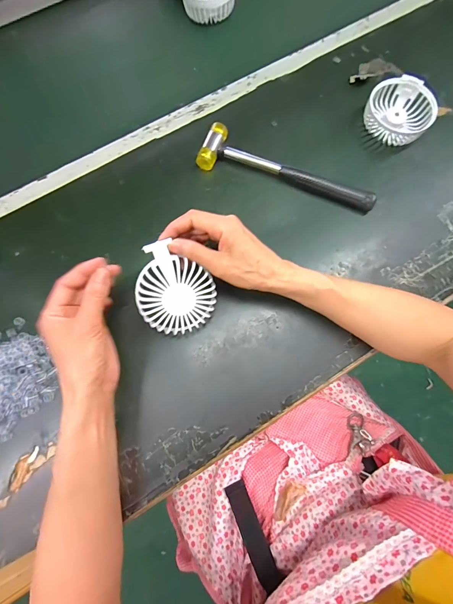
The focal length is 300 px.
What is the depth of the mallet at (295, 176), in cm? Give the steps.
Opposite edges: (205, 138), (367, 213)
Real span ≈ 24.3 cm
Span in the image = √((367 - 205)² + (213 - 138)²) = 179 px
Distance = focal length × real span / span in the image = 300 × 24.3 / 179 = 40.7 cm
